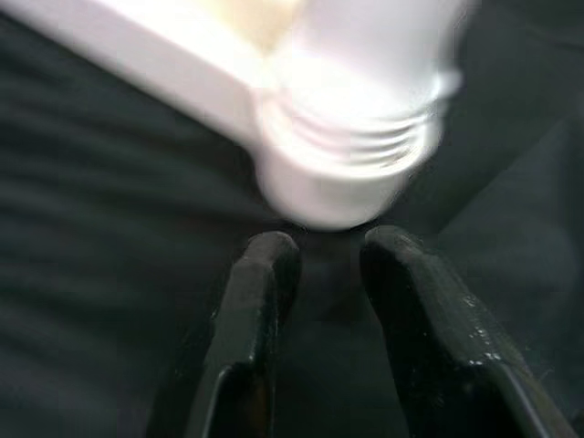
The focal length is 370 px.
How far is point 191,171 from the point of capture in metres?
0.13

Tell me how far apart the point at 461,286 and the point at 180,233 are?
8.4 centimetres

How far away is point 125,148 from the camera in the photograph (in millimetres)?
129

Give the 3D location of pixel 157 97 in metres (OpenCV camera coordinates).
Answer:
(-0.053, -0.046, 0.142)

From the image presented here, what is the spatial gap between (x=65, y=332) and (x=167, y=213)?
1.71 inches

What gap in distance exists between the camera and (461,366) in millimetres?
56

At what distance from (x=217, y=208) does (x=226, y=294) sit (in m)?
0.06

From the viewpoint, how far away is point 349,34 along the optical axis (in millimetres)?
78

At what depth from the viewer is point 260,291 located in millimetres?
66

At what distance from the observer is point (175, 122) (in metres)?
0.14

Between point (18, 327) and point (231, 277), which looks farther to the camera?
point (18, 327)

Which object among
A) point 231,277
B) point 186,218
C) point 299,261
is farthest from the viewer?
point 186,218

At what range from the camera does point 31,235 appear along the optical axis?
4.44 inches

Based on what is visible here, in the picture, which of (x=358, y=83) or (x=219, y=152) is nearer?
(x=358, y=83)

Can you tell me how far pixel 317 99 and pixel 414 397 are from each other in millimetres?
68

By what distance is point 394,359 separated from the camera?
7.8 cm

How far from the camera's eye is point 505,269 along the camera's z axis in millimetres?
119

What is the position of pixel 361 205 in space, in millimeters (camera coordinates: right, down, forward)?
(20, -4, 111)

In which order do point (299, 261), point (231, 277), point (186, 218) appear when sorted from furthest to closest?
point (186, 218), point (299, 261), point (231, 277)

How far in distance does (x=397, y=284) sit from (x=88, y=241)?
0.302 ft

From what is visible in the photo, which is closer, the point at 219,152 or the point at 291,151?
the point at 291,151

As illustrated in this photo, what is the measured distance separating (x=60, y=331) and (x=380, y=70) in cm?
10.7

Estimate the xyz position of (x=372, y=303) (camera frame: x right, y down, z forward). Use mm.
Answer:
(19, 21, 93)
